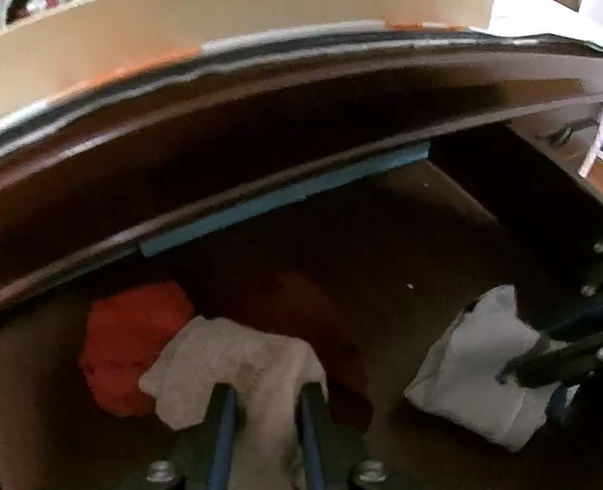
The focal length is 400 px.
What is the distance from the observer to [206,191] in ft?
0.480

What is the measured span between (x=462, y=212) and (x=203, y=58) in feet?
0.838

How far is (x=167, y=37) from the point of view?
115mm

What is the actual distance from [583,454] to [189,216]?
0.256 m

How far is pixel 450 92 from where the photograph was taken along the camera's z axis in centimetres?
17.6

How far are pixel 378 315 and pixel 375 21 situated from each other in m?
0.164

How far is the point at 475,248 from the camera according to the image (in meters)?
0.281

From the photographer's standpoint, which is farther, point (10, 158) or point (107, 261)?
point (107, 261)

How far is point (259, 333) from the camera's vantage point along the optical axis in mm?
135

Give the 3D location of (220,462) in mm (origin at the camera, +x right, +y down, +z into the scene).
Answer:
(-18, 49, 80)

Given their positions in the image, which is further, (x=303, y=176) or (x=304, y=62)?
(x=303, y=176)

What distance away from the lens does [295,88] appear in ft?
0.409

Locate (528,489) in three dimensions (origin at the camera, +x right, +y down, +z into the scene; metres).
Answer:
(0.129, 0.127, 0.161)

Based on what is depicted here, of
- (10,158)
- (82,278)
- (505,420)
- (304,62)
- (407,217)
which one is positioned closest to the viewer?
(10,158)

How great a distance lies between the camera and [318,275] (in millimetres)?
255

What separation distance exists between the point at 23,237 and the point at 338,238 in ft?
0.682

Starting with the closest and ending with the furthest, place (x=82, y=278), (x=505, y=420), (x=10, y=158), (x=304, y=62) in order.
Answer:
(x=10, y=158) < (x=304, y=62) < (x=505, y=420) < (x=82, y=278)

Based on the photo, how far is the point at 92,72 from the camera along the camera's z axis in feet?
0.361

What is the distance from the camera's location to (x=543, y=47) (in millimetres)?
192

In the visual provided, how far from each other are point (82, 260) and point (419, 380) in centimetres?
16.1

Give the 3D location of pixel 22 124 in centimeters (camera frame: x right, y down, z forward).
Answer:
(-7.9, -3.8, 9.2)

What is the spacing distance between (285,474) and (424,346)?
13.9 centimetres

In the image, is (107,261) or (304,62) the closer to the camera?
(304,62)
